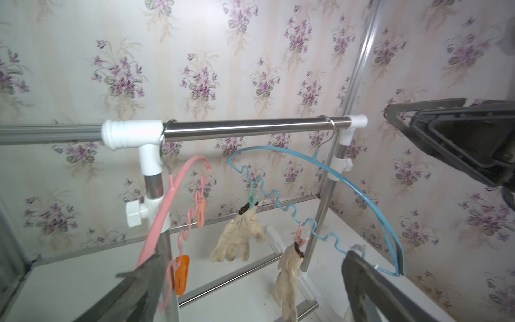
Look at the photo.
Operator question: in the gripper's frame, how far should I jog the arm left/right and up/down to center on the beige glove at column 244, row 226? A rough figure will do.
3cm to the left, 28cm down.

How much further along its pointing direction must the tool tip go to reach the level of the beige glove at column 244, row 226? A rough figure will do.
30cm.

